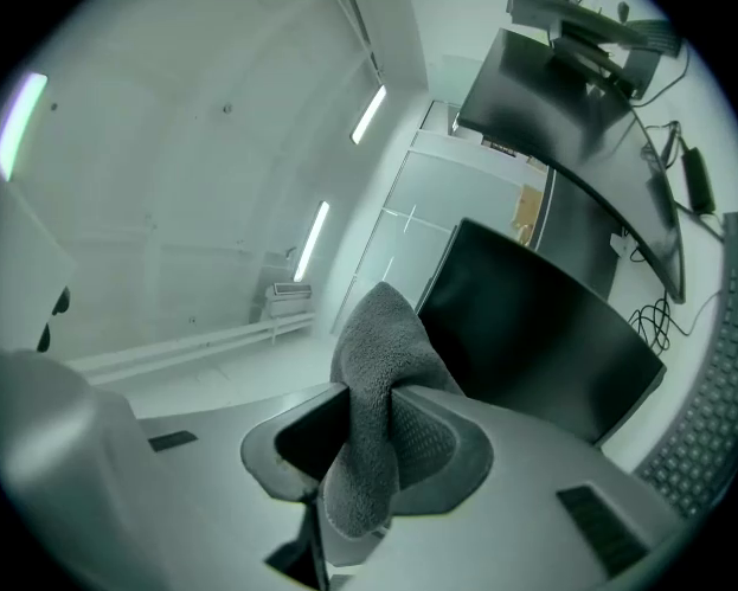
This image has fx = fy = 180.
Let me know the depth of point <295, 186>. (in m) About 2.493 meters.
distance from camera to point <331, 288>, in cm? About 313.4 centimeters.
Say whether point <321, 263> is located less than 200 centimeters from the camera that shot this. No.
